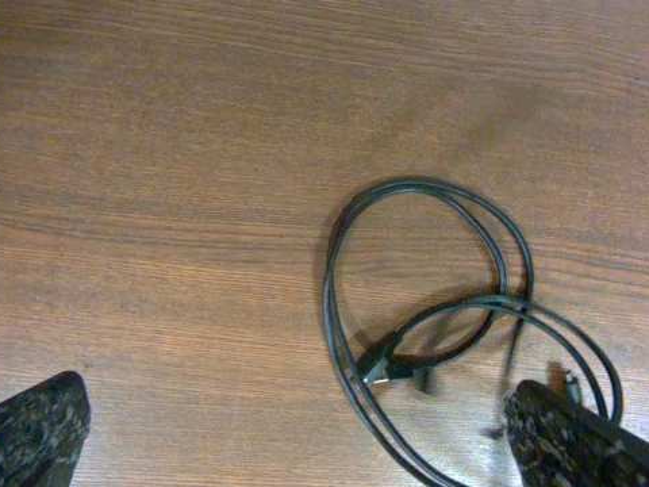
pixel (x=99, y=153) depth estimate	33.9 centimeters
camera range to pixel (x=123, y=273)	33.5 centimeters
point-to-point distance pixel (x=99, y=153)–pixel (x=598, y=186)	40.9 centimeters
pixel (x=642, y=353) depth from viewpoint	36.8 centimeters
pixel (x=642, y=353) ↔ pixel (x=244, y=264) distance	33.5 centimeters
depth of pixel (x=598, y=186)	37.3 centimeters
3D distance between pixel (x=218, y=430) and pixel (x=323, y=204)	19.4 centimeters
